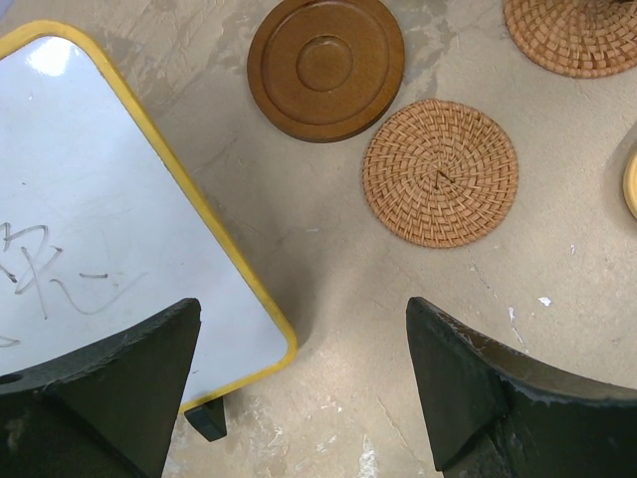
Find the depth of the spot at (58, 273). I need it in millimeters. 200 millimeters from the camera.
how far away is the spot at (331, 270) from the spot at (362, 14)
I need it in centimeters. Roughly 17.7 centimeters.
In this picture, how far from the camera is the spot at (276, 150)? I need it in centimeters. Roughly 27.8 centimeters from the viewpoint.
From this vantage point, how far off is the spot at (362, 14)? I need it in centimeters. The spot at (362, 14) sits about 26.3 centimeters away.
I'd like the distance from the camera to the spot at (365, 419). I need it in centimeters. Roughly 25.8 centimeters from the viewpoint.
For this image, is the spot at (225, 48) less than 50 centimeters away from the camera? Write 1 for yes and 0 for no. 1
